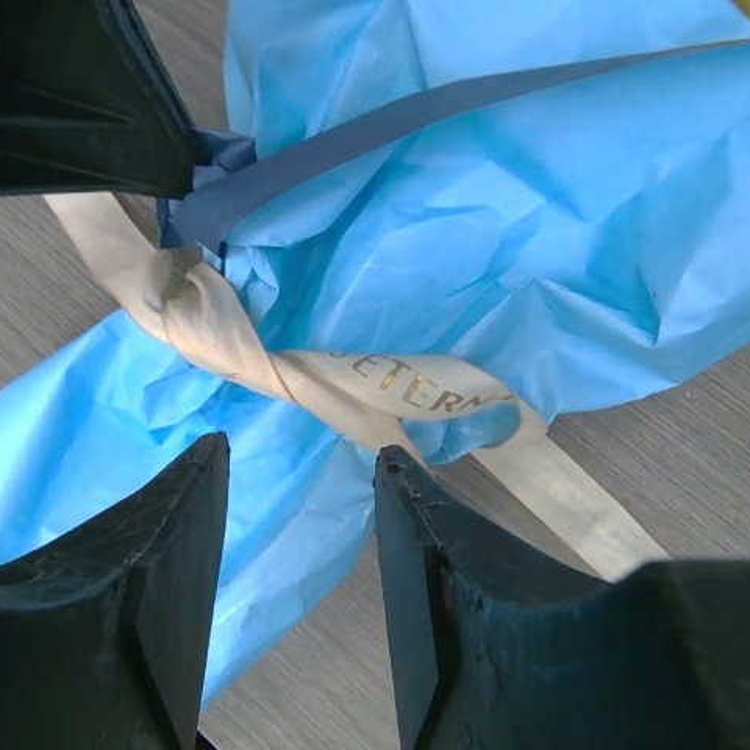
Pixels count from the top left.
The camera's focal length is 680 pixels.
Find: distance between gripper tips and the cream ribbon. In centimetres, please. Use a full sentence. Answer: From the fingertips, the distance to the cream ribbon comes to 3.7 cm.
